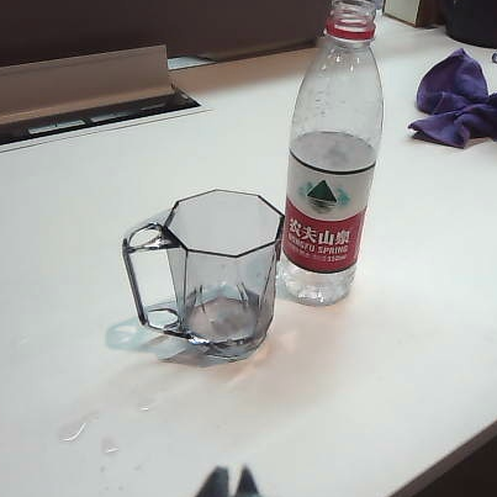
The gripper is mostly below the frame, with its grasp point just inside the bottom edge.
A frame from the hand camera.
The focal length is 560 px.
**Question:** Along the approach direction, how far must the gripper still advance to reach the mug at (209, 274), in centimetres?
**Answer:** 24.2 centimetres

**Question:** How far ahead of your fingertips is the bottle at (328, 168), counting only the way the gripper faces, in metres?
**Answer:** 0.305 metres

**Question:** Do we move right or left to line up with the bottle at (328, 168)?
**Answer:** Right

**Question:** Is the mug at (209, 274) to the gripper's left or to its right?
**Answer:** Left

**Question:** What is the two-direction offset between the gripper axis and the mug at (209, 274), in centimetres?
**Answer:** Left: 4.2 centimetres, down: 9.7 centimetres

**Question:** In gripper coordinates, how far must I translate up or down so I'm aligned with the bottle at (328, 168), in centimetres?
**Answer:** Down: 4.8 centimetres

